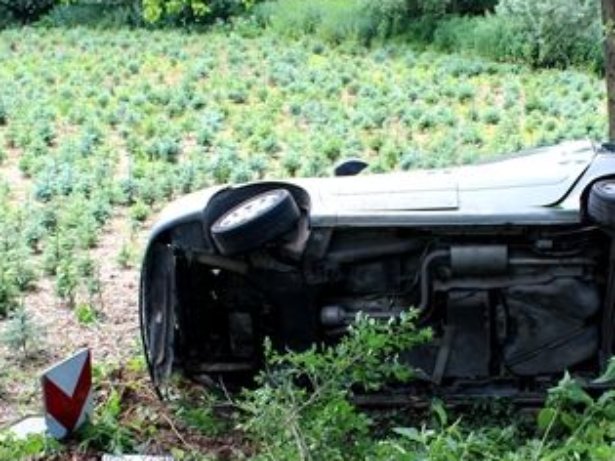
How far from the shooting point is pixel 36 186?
521 inches

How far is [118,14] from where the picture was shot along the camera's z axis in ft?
118

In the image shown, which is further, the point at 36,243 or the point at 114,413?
the point at 36,243

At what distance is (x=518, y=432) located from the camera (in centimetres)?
567

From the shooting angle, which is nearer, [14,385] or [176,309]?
[176,309]

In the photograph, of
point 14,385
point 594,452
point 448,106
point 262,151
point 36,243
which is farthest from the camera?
point 448,106

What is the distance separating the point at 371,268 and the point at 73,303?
3643 millimetres

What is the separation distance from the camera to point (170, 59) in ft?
85.6

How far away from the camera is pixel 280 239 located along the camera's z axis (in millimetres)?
5811

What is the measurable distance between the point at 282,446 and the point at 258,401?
27 centimetres

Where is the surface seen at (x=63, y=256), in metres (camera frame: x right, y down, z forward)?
(-2.06, 0.23, 10.31)

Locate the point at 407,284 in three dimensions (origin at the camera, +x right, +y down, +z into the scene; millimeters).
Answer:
(500, 269, 5956)

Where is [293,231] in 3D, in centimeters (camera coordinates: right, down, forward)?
(-6, 1, 584)

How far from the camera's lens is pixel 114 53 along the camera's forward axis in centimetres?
2698

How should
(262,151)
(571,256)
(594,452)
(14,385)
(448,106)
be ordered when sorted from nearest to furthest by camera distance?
(594,452), (571,256), (14,385), (262,151), (448,106)

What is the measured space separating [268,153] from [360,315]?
35.5 ft

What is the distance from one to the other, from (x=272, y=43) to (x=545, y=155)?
23.8 metres

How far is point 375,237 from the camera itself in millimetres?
5915

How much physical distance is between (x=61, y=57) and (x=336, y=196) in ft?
69.8

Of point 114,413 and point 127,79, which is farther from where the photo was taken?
point 127,79

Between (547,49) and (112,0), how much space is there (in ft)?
51.1

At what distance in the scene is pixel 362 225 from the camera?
5.86m

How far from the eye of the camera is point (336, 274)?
595 cm
